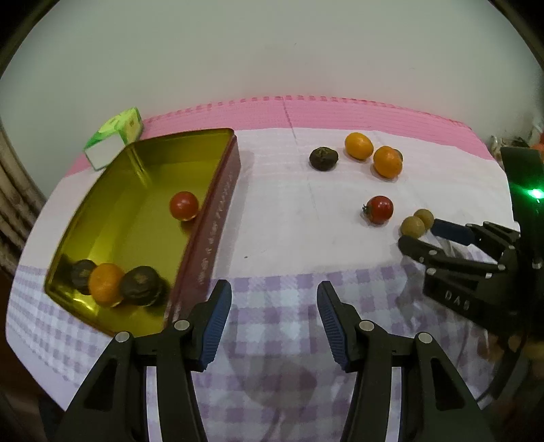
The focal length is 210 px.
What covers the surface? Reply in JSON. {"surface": "table", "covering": "light cloth with checks and a pink border"}
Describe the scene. Small round items in red, orange and dark tones are scattered on a cloth-covered table, and a few more sit in an open container on the left. Black robotic grippers reach in from the bottom and the right. A small green and white object lies behind the container.
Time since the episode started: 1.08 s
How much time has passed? 1.08 s have passed since the episode started.
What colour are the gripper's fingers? The gripper's fingers are black.
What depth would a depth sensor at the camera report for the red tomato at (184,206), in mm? 186 mm.
